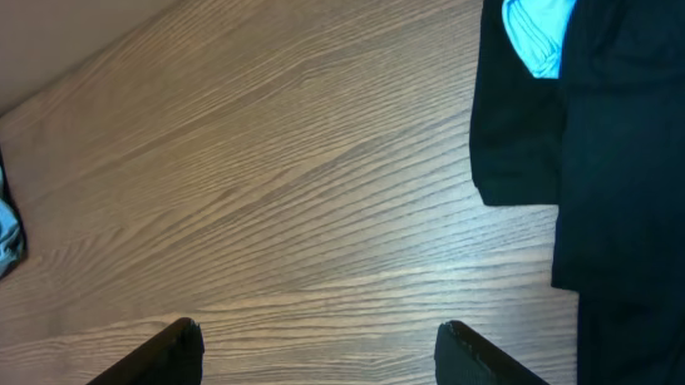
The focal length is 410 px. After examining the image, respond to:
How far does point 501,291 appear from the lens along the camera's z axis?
0.327 meters

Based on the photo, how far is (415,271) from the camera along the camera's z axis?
355 mm

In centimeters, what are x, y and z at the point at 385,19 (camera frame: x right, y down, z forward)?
(4.0, -16.1, 38.1)

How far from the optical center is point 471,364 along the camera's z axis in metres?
0.076

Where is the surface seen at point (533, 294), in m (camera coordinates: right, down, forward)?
(0.145, 0.077, 0.317)

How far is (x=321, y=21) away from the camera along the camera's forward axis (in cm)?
40.9

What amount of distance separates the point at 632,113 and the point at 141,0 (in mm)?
513

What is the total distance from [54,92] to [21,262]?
269mm

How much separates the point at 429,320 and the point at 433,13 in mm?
267

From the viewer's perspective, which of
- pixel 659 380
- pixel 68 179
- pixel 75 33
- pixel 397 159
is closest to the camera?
pixel 659 380

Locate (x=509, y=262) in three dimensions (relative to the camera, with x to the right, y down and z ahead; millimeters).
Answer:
(131, 55, 326)

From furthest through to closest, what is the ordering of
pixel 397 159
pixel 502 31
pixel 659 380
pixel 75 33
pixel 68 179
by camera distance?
pixel 68 179 → pixel 75 33 → pixel 397 159 → pixel 502 31 → pixel 659 380

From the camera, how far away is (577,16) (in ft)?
0.987

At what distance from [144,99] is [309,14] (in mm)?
246

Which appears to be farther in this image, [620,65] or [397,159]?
[397,159]

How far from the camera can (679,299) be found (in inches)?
10.64

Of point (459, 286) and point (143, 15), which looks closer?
point (459, 286)

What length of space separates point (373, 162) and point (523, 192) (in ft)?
0.419

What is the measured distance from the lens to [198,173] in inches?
18.17

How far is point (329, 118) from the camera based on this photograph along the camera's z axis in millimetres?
398

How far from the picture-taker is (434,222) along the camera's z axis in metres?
0.351

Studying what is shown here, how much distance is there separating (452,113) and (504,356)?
30.0cm

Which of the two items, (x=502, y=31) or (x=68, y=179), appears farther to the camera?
(x=68, y=179)
